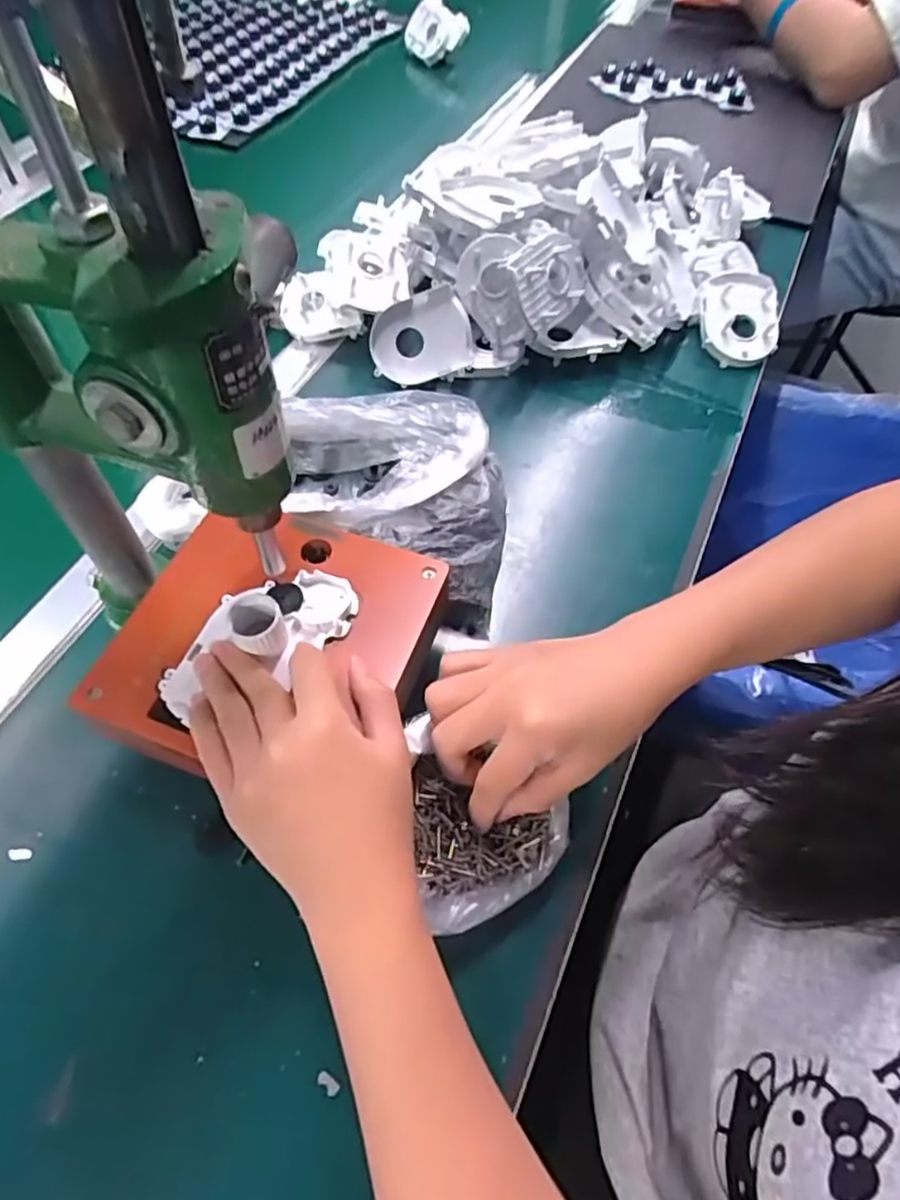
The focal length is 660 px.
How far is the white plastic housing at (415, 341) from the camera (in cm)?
55.9
